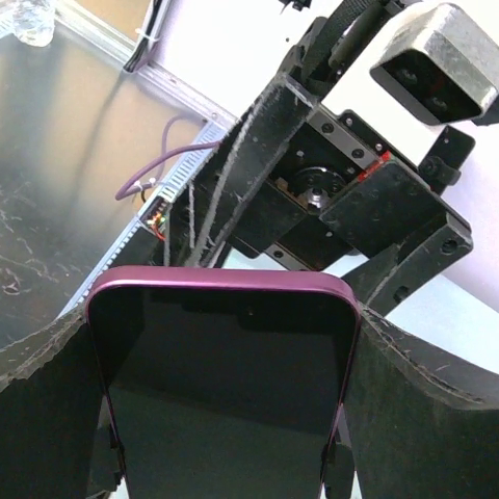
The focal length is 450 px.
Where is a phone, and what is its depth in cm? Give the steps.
Pixel: (225, 343)
Edges: (104, 382), (345, 382)
Apparent size = 345 − 104 = 241 px
Physical size ≈ 6.7 cm
Distance = focal length × physical size / apparent size = 450 × 6.7 / 241 = 12.5 cm
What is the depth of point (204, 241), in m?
0.204
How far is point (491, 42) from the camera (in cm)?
16.9
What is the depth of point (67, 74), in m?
0.724
